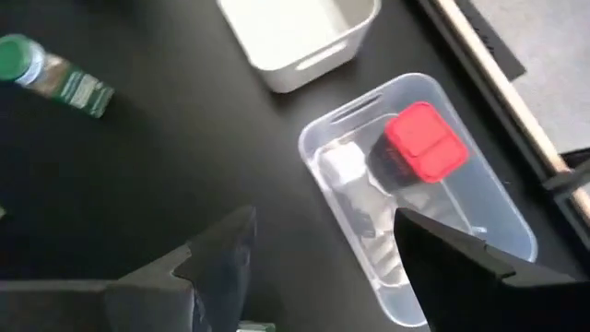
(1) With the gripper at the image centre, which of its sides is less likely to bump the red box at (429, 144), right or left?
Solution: left
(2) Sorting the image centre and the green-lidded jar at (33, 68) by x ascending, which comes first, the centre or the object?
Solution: the object
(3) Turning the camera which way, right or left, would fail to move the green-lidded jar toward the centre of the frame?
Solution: right
